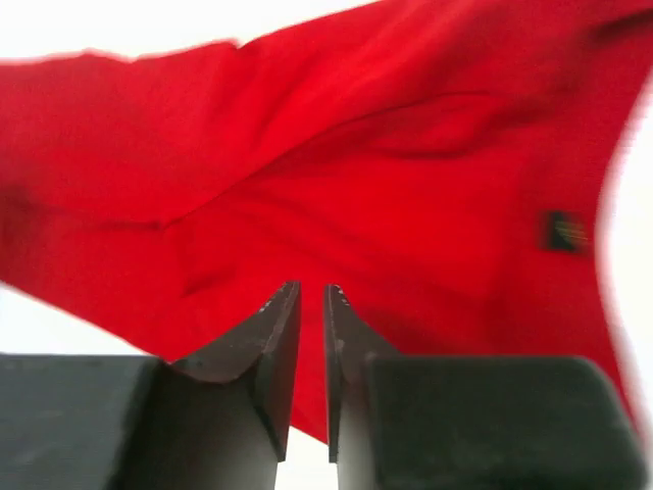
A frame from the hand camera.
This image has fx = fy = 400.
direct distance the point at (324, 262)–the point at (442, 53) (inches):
4.3
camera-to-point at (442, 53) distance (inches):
6.4
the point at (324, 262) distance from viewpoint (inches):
8.2
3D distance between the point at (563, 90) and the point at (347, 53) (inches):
3.7
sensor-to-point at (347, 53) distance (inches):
7.3
